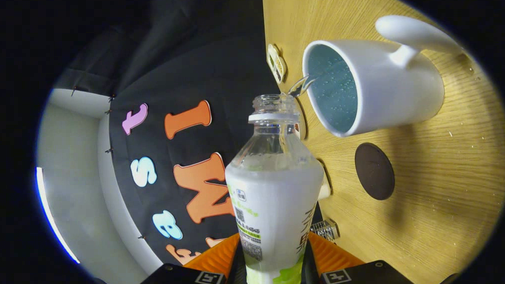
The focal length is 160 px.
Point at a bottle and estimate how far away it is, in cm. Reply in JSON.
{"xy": [275, 170], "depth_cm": 8.1}
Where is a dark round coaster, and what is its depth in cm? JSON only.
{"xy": [375, 172], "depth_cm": 20.8}
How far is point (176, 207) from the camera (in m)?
0.73
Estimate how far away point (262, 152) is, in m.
0.09
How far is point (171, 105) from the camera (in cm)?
71.8
